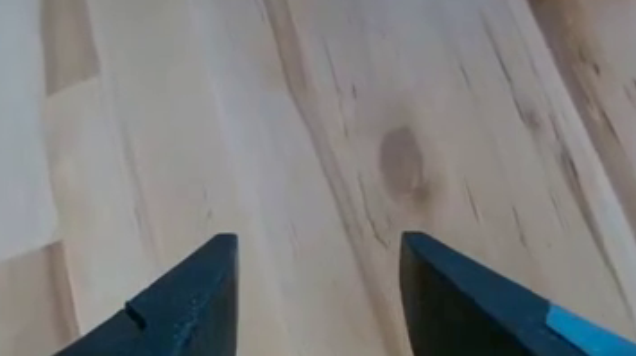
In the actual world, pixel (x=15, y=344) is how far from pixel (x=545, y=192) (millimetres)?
233 millimetres

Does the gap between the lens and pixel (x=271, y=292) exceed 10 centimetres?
yep

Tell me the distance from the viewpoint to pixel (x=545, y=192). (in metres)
0.217 metres

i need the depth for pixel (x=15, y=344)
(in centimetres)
25.6 centimetres

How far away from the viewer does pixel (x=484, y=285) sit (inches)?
3.3 inches

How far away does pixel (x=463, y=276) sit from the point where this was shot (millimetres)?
87 millimetres

